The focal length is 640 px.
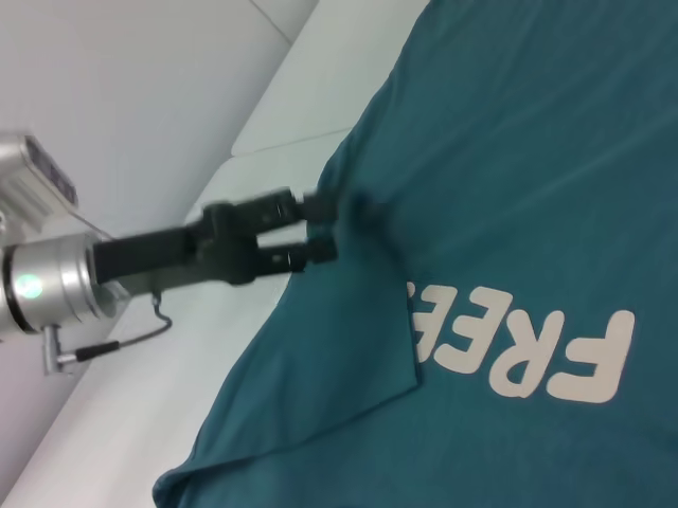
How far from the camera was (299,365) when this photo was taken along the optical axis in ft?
1.505

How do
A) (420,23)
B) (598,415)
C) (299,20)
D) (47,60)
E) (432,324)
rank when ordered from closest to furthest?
1. (598,415)
2. (432,324)
3. (420,23)
4. (47,60)
5. (299,20)

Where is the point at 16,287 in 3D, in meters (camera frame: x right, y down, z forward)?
(-0.186, 0.018, 0.367)

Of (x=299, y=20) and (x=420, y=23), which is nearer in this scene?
(x=420, y=23)

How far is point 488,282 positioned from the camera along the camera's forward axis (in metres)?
0.369

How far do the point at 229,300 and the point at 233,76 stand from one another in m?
0.446

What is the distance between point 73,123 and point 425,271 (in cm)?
58.4

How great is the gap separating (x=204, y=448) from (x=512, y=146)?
0.309 m

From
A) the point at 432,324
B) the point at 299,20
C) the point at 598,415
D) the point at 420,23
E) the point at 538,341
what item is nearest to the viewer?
the point at 598,415

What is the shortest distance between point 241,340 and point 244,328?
1.2 cm

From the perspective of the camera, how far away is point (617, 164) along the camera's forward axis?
1.148 feet

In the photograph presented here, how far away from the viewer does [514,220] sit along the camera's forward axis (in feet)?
1.256

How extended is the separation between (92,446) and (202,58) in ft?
1.760

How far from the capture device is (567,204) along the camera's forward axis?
1.180 ft

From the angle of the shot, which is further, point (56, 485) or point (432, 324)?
point (56, 485)

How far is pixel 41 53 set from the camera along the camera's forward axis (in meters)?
0.781

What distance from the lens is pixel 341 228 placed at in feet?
1.727

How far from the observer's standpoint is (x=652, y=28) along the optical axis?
39.4 centimetres

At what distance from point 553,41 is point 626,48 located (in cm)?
7.1

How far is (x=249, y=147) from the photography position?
32.69 inches

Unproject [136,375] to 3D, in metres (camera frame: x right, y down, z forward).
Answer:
(-0.216, 0.124, 0.669)

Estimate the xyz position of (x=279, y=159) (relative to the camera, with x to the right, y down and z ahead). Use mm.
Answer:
(-75, -111, 731)

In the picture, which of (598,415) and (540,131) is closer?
(598,415)
